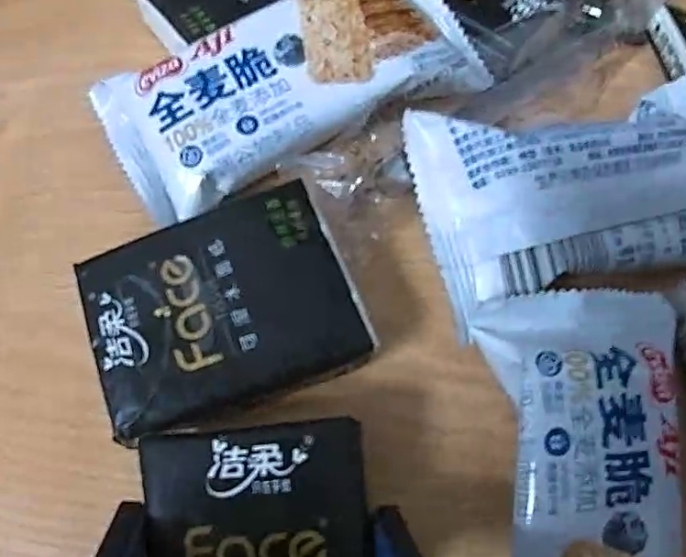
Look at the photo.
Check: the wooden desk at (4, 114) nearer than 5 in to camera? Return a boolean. false
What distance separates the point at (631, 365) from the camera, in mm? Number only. 112
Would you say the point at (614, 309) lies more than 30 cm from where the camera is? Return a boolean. false
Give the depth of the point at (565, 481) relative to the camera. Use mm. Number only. 104
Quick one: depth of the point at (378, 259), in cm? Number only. 15
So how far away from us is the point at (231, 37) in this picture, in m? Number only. 0.15
